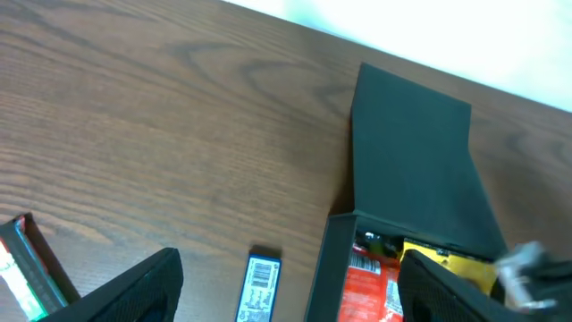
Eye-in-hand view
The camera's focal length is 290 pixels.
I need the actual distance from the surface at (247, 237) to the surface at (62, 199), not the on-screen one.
0.211 metres.
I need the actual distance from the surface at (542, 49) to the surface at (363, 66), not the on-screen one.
0.261 metres.
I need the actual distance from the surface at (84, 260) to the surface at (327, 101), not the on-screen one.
0.355 metres.
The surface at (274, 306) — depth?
0.343 metres.
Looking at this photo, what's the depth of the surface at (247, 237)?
0.354 metres.
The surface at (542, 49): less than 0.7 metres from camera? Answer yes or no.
Yes.
